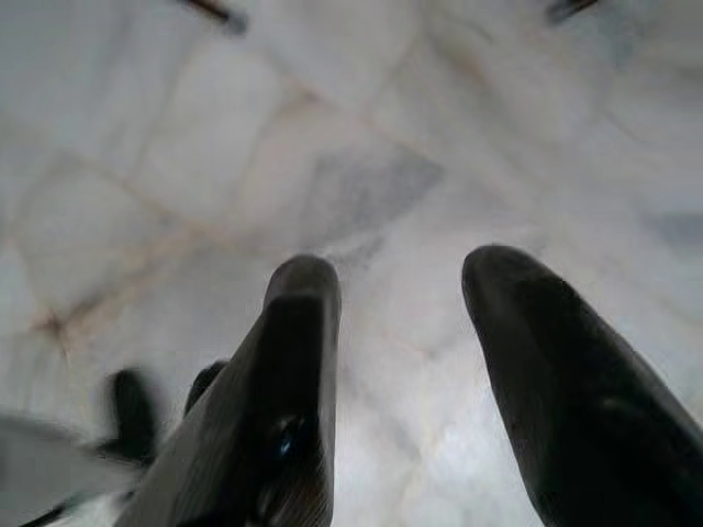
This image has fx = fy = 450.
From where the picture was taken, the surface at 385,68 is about 65.1 cm away.
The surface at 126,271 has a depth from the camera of 63.7 cm.
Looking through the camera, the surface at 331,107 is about 64.8 cm away.
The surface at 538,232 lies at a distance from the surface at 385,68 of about 32.8 cm.
